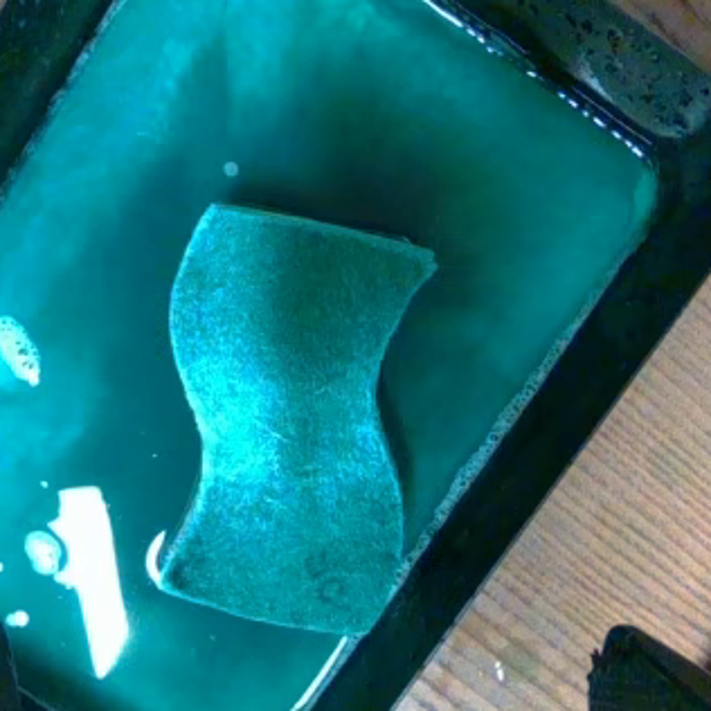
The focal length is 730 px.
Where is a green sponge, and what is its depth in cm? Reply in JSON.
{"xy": [289, 417], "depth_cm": 20.7}
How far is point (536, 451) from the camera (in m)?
0.23
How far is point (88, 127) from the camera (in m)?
0.22
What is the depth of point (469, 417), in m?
0.23
